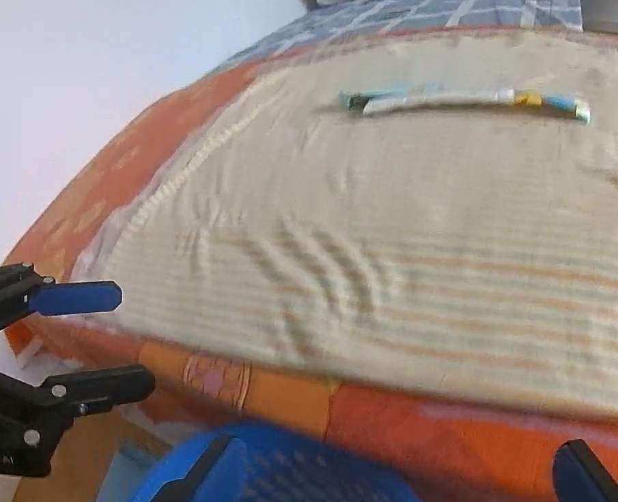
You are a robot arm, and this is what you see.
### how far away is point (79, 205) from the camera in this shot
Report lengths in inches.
25.9 inches

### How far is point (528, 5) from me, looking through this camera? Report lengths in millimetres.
698 millimetres

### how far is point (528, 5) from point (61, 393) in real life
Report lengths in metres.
0.971 metres

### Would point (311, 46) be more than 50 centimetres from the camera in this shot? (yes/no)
yes

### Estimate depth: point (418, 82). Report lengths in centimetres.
41.2 centimetres

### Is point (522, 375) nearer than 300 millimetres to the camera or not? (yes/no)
yes

